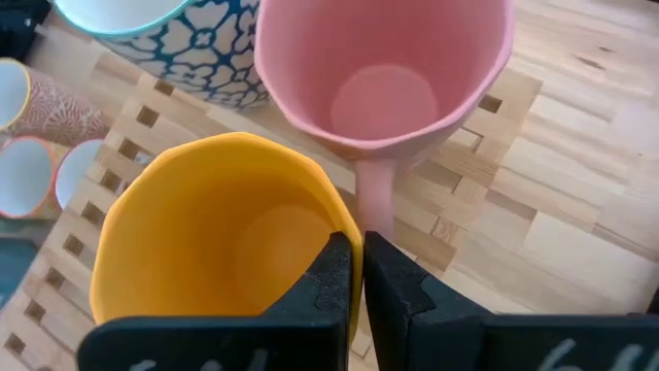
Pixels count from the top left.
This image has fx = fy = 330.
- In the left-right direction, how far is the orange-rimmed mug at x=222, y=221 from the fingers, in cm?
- left by 5.9 centimeters
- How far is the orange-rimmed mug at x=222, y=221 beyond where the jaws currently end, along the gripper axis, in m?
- roughly 0.043 meters
